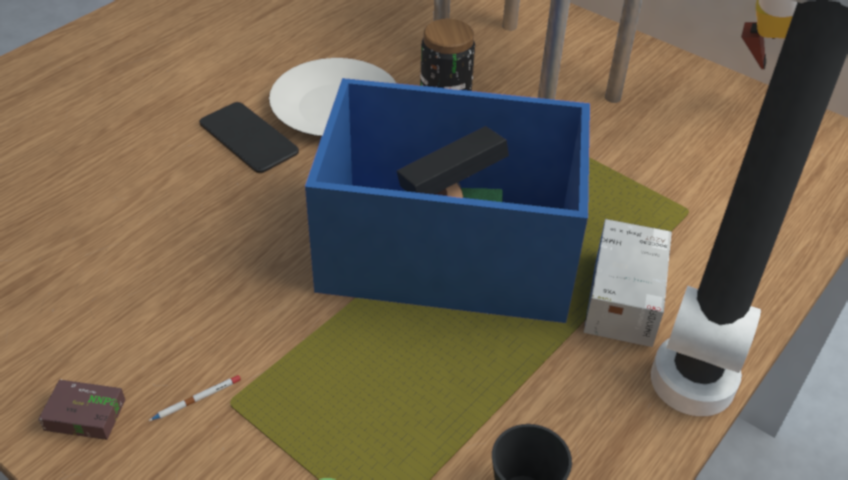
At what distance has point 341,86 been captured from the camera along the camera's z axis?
1117mm

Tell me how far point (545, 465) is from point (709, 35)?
2.733ft

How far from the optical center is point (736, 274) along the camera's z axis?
0.904 meters

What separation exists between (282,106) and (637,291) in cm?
59.3

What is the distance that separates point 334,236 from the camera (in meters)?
1.037

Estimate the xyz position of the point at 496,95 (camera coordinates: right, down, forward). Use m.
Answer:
(0.087, -0.173, 1.112)

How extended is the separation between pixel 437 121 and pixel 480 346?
285mm

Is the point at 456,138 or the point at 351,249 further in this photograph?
the point at 456,138

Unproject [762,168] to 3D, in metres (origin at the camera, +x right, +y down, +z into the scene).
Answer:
(0.311, -0.066, 0.853)

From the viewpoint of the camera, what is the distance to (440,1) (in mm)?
1392

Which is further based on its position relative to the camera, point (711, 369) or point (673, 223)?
point (673, 223)

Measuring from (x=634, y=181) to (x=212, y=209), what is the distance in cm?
56.6

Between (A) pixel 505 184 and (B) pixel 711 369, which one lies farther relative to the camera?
(A) pixel 505 184

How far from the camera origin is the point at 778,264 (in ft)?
3.828

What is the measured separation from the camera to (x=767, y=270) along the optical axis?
1.159m

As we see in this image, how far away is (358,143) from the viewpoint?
118.7 centimetres

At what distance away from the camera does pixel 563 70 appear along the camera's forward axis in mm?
1453
